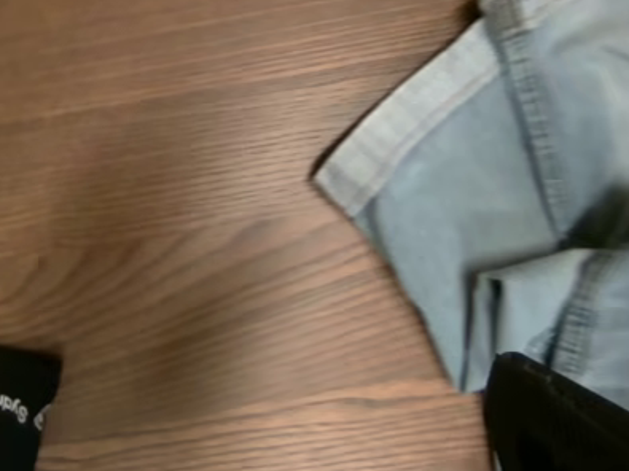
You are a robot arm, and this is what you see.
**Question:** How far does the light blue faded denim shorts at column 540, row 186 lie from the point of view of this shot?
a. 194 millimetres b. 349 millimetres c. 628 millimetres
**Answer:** b.

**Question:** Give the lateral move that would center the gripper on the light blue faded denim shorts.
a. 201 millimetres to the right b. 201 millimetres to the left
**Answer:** a.

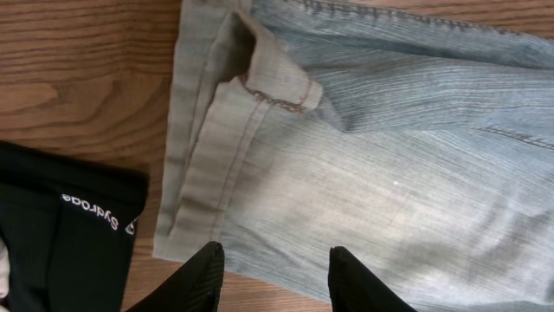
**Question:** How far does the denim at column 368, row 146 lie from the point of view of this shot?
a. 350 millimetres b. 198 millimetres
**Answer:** b.

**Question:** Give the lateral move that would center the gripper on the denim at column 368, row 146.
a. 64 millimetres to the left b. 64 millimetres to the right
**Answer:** b.

